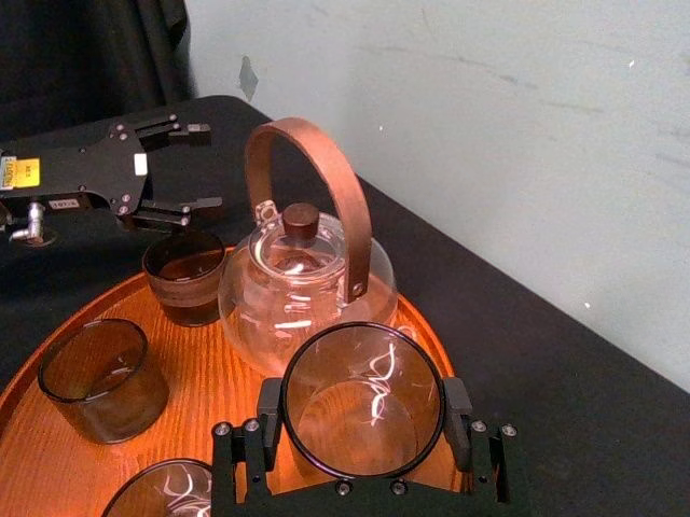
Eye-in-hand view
Of point 487,112 and point 78,193, the more distant from the viewpoint is point 487,112.
Given point 176,369 and point 411,51, the farther one from the lens is point 411,51.
Point 139,211 is at a depth of 31 cm.
Point 318,283 sits 29 cm from the camera.
The z-distance from the camera to point 42,459 is 28 cm.
Straight-line distance, point 42,459 to point 139,211: 18 cm.
